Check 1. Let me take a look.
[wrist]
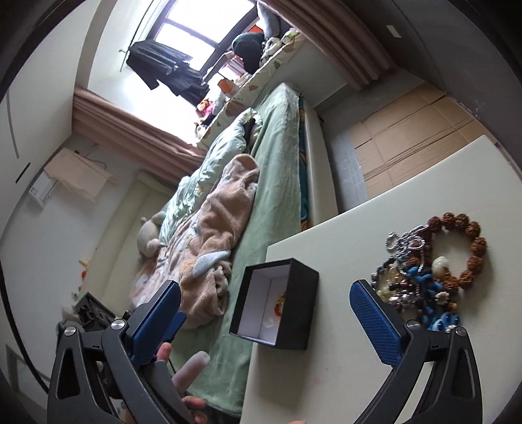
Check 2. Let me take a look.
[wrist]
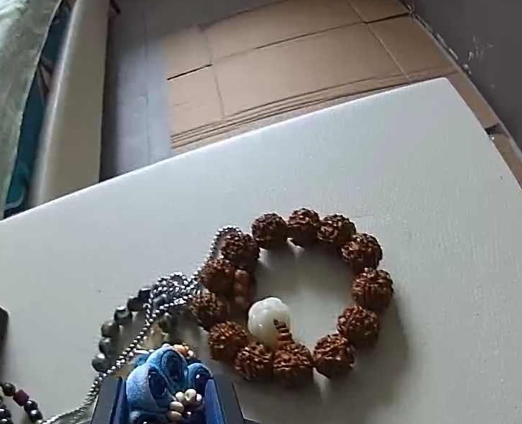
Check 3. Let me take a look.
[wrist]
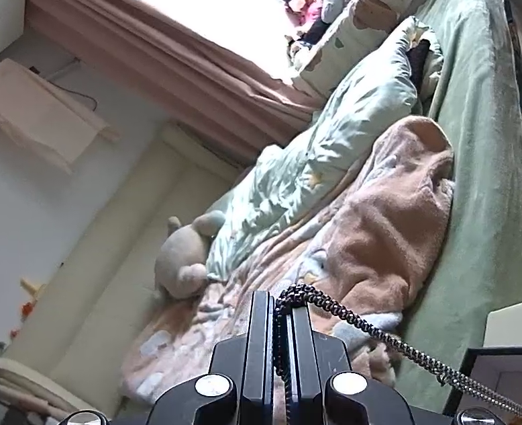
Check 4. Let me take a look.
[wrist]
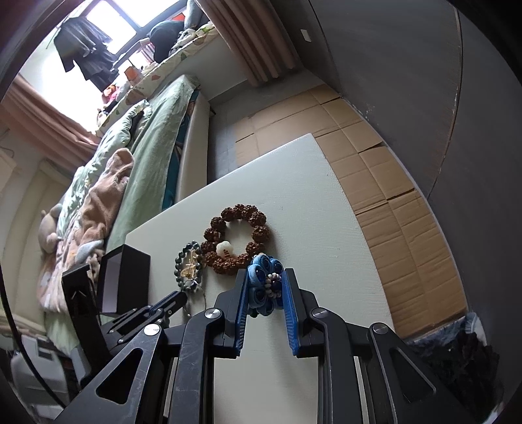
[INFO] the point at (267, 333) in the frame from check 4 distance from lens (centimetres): 18
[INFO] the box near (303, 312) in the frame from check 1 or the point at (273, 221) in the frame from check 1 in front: box near (303, 312) in the frame from check 1
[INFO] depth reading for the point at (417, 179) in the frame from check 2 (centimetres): 23
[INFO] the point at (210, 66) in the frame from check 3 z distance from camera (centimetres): 210
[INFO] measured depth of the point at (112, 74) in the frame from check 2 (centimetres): 122
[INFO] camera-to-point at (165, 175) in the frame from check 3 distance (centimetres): 260
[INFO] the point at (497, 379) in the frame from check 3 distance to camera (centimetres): 31
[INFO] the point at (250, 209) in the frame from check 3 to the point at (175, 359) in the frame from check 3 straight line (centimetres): 62
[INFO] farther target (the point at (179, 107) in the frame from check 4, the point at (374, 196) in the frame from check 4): point at (179, 107) in the frame from check 4
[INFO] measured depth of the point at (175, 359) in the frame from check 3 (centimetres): 136
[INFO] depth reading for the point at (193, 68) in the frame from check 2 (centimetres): 113
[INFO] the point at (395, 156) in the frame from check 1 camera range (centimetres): 75
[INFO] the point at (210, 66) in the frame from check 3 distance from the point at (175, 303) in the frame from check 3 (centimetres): 123
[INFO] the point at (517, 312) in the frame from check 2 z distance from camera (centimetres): 18
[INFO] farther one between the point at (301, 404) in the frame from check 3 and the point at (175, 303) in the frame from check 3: point at (175, 303) in the frame from check 3
